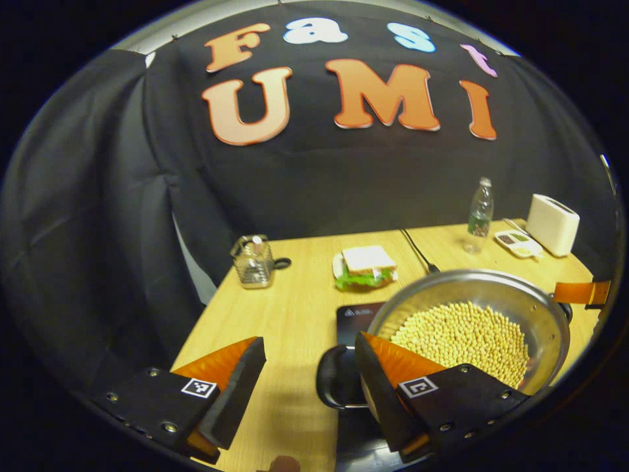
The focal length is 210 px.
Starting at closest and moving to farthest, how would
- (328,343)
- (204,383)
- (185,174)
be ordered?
(204,383) → (328,343) → (185,174)

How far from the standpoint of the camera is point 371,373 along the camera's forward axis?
0.089 m

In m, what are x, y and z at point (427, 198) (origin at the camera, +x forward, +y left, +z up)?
(0.687, -0.420, 0.156)

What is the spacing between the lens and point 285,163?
25.84 inches

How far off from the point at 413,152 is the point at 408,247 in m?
0.365

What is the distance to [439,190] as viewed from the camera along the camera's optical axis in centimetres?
66.2

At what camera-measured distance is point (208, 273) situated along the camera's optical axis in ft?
2.542

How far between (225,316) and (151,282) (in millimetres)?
403

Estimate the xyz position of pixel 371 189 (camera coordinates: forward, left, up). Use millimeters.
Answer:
(692, -197, 181)

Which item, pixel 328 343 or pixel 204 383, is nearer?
pixel 204 383

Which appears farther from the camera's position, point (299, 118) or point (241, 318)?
point (299, 118)

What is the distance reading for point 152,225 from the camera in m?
0.540

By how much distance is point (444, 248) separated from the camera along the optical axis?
542 mm

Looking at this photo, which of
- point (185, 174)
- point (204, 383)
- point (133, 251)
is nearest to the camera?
point (204, 383)

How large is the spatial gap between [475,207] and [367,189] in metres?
0.370

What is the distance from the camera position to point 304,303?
1.343 feet

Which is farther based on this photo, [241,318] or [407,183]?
[407,183]

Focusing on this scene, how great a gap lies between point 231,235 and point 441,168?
87.2 cm

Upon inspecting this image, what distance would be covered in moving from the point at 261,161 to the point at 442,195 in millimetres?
670

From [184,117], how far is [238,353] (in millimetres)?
857

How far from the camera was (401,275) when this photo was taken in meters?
0.460

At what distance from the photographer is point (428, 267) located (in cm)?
45.1

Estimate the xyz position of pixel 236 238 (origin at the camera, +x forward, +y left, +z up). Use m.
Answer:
(0.840, 0.329, -0.014)
